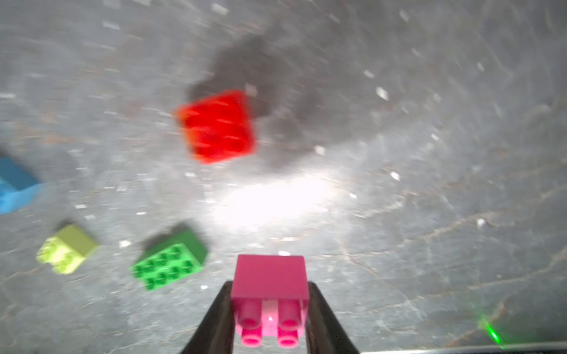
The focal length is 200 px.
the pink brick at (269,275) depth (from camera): 9cm
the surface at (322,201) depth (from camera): 16cm
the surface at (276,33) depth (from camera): 12cm
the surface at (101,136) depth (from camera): 16cm
